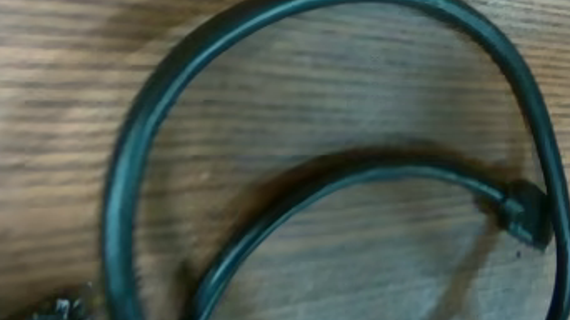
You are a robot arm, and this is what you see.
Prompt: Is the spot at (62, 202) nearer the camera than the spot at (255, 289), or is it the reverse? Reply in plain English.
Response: For the spot at (62, 202) versus the spot at (255, 289), closer to the camera is the spot at (62, 202).

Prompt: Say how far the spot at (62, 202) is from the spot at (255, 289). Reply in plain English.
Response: distance from the spot at (62, 202) to the spot at (255, 289) is roughly 4.5 centimetres

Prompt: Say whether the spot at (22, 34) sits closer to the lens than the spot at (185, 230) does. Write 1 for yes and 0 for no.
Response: 1

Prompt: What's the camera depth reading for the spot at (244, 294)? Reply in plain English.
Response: The distance between the lens and the spot at (244, 294) is 12.1 centimetres.

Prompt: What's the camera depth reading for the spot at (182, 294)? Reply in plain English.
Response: The scene depth at the spot at (182, 294) is 11.4 centimetres.

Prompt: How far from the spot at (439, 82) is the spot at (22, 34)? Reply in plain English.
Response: The 3D distance between the spot at (22, 34) and the spot at (439, 82) comes to 8.7 centimetres.

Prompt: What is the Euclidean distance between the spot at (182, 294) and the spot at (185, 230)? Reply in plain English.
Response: Straight-line distance, the spot at (182, 294) to the spot at (185, 230): 1.4 centimetres.

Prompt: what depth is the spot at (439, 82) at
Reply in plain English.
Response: The scene depth at the spot at (439, 82) is 12.7 centimetres.

